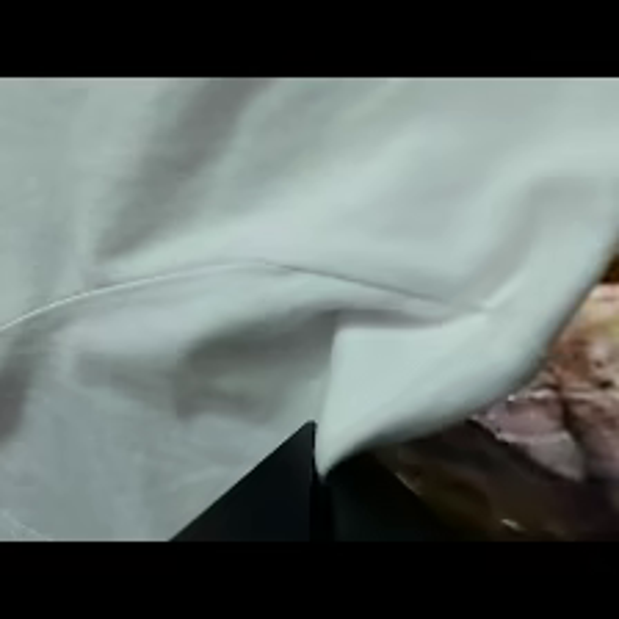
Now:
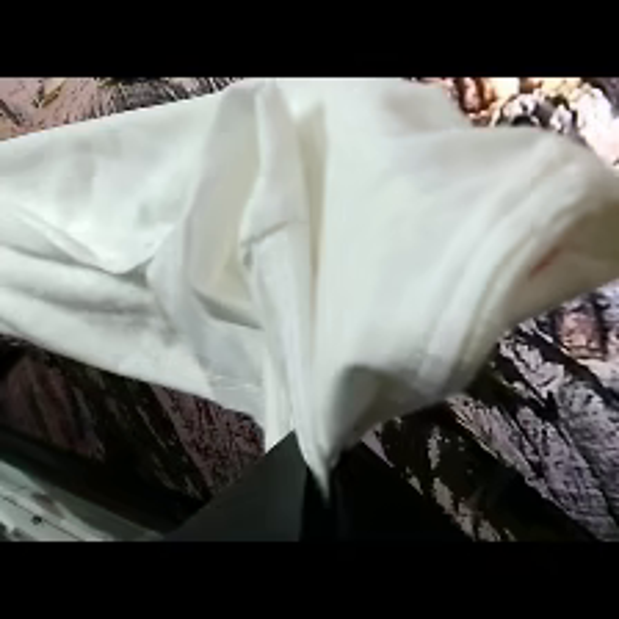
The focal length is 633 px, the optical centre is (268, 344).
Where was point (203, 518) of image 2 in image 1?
on the gripper
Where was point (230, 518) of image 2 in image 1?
on the gripper
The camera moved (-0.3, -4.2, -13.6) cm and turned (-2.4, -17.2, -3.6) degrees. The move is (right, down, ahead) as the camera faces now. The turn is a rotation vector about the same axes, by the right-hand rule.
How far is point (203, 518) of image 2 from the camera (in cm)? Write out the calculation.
Match in image 1: it moves with the camera, so can't triangulate
Estimated depth: about 11.1 cm
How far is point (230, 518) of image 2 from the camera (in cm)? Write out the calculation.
Match in image 1: it moves with the camera, so can't triangulate
Estimated depth: about 11.0 cm
